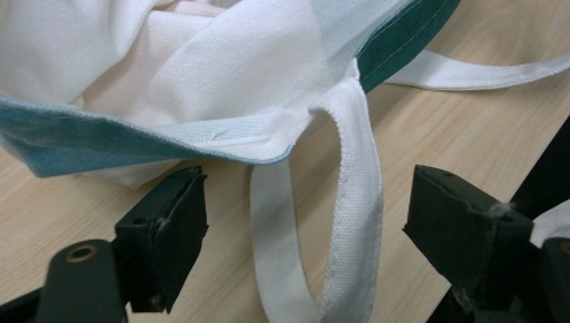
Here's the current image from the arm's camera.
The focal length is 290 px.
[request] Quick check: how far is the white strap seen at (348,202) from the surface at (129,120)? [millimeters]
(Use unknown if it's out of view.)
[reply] 115 millimetres
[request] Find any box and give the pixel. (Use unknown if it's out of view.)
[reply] unknown
